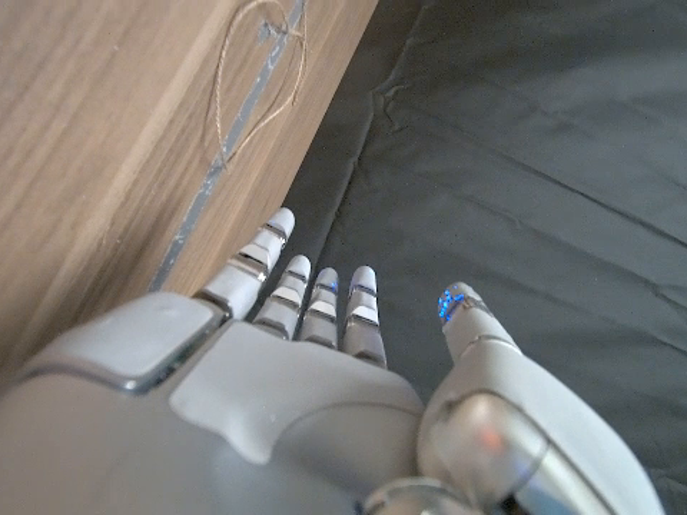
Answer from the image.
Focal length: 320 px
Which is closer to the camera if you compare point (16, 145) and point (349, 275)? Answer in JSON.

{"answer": "point (16, 145)"}

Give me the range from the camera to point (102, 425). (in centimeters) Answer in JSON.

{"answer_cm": 4.8}

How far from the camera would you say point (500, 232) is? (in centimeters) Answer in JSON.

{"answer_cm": 53.8}

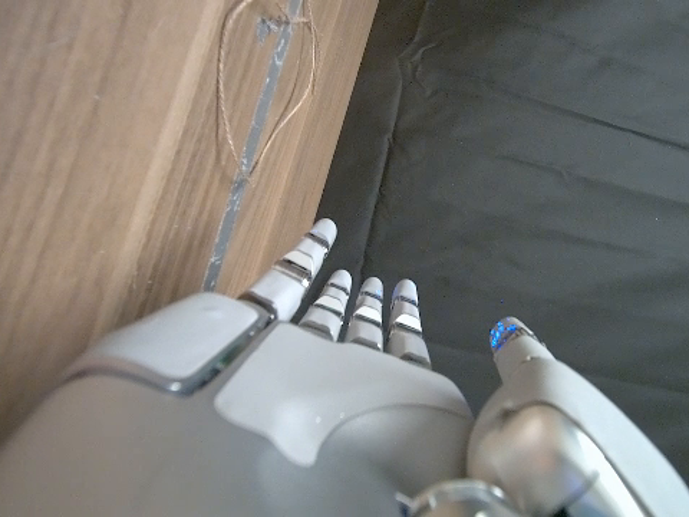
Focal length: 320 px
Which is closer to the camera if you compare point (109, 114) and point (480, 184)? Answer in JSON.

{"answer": "point (109, 114)"}

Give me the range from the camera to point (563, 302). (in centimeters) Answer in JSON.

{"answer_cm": 46.7}

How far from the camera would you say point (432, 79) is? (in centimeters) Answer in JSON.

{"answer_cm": 49.7}

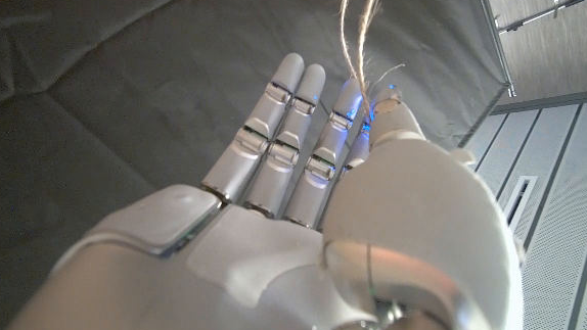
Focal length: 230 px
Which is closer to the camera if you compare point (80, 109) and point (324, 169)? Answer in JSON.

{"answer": "point (324, 169)"}

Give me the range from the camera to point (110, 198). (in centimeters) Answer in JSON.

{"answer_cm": 40.9}

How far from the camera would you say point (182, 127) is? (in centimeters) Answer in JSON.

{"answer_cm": 44.5}

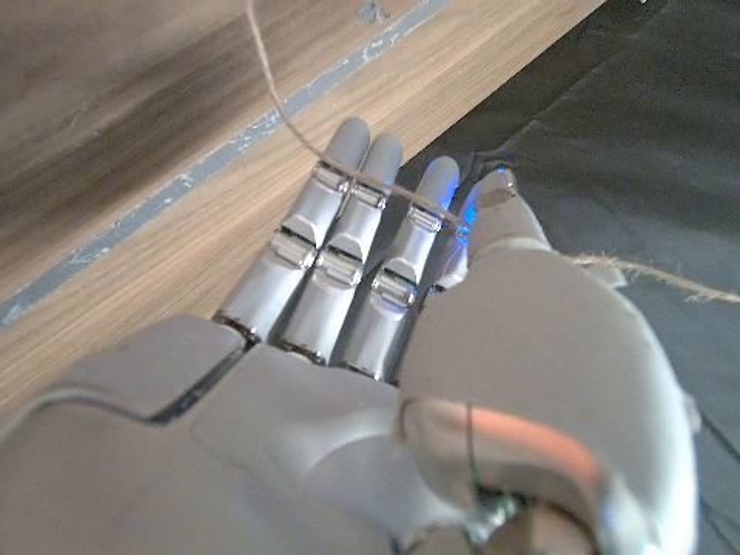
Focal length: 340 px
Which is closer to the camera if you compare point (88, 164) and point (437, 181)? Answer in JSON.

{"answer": "point (437, 181)"}

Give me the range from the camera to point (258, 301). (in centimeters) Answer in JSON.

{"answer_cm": 9.4}

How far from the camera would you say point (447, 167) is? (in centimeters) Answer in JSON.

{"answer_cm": 13.6}

